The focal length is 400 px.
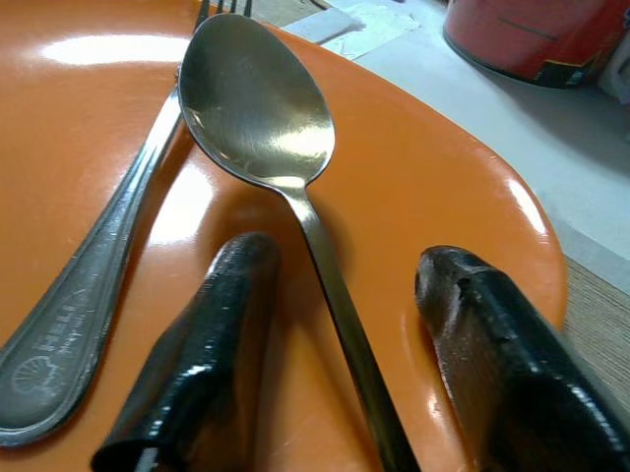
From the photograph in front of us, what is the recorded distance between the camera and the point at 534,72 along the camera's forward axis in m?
0.225

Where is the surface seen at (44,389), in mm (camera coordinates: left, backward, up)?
(53, -78, -31)

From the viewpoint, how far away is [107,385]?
8.2cm

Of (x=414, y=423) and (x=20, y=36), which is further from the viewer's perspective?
(x=20, y=36)

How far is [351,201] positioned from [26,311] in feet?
0.299

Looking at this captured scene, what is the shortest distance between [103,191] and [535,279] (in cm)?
12.4

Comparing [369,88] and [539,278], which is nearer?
[539,278]

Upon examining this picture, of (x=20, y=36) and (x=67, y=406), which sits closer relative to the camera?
(x=67, y=406)

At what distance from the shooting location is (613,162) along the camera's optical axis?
190 millimetres

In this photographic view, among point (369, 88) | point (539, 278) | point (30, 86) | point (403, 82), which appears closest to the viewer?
point (539, 278)

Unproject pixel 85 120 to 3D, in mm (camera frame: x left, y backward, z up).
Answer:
(77, -134, 38)

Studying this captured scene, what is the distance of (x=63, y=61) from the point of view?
0.151m

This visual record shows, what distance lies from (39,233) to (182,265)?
3.9cm

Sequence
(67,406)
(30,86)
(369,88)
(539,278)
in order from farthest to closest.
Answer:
(369,88) > (30,86) > (539,278) > (67,406)

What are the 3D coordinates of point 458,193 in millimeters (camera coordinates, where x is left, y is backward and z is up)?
(-49, -135, 13)

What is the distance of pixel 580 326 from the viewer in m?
0.119

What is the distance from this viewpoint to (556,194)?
0.540 feet

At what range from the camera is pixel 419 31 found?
25.9cm

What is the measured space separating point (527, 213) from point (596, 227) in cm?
5.1

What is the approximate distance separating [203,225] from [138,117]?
0.056 m

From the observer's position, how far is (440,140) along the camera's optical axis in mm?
151

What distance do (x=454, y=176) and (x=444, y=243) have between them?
3.2 centimetres

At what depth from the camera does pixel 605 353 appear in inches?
4.50
